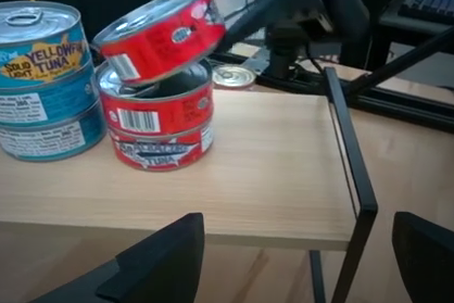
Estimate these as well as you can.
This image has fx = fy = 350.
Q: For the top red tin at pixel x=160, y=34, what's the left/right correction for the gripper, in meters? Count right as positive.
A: -0.070
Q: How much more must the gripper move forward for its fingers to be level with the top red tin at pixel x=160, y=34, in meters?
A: 0.125
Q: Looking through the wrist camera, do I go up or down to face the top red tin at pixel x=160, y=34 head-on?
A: up
